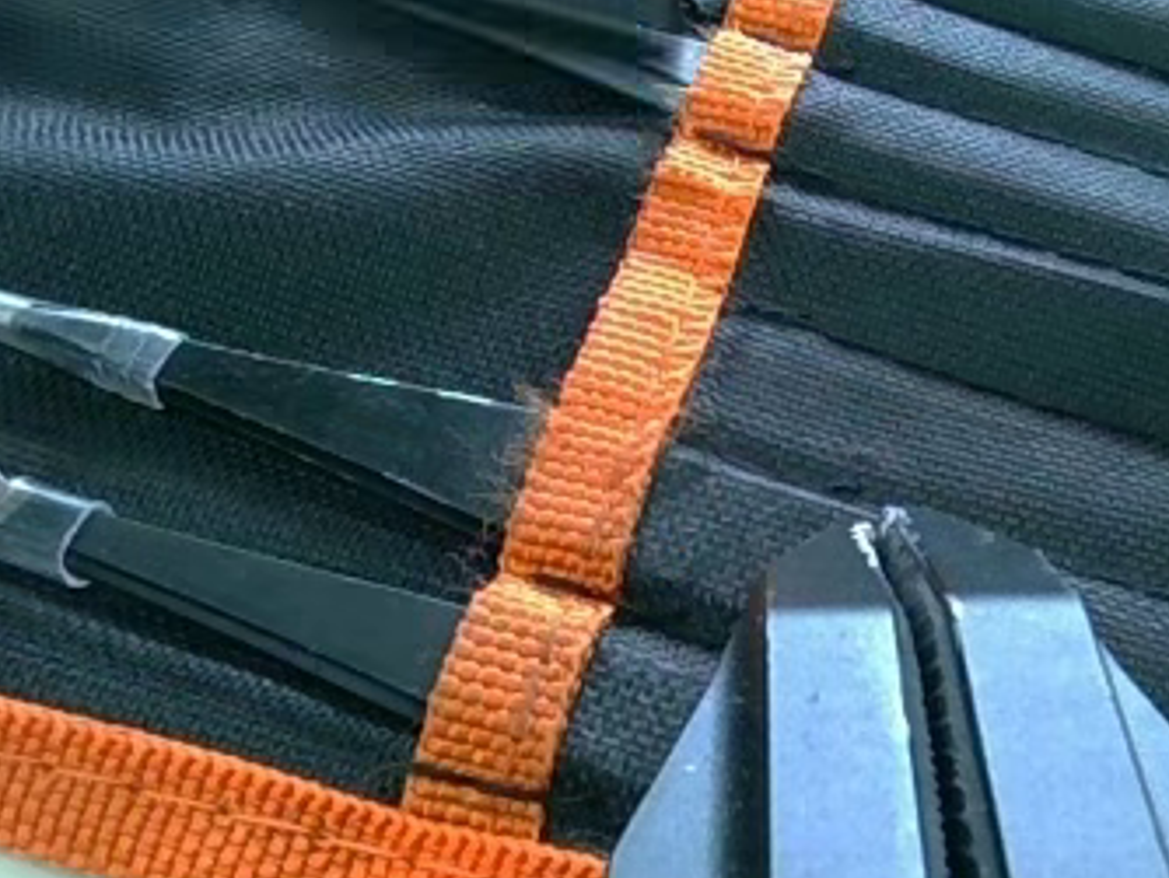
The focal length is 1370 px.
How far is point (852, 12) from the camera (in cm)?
14.5
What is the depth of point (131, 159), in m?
0.124
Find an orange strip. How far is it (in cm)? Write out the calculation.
Location: (99, 799)
Edge pixels: (89, 872), (128, 730)
Span in the image = √((128 - 89)² + (872 - 730)²) = 147 px
True span ≈ 1.0 cm
Depth = focal length · true span / span in the image = 1370 · 1.0 / 147 = 9.3 cm
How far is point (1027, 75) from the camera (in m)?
0.145
